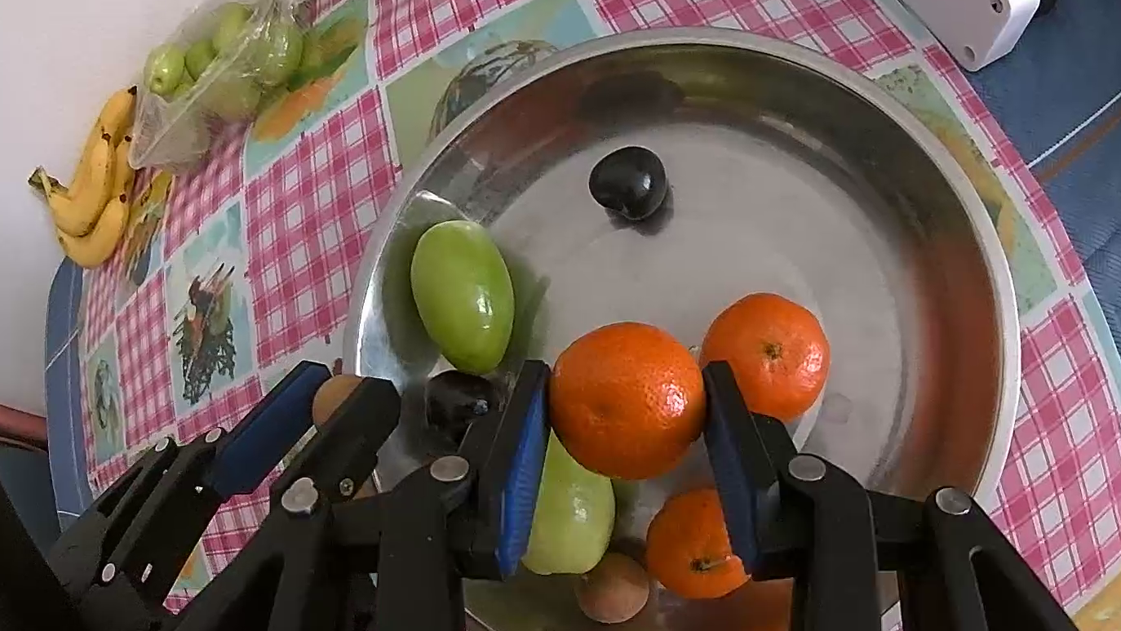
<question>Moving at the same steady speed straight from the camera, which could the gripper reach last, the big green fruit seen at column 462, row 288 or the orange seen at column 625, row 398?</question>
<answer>The big green fruit</answer>
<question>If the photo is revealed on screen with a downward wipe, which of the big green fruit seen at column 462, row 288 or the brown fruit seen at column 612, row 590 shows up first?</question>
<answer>The big green fruit</answer>
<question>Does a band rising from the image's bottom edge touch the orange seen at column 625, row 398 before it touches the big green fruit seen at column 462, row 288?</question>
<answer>Yes</answer>
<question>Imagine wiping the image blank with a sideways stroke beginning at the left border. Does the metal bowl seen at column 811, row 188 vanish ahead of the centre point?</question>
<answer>No</answer>
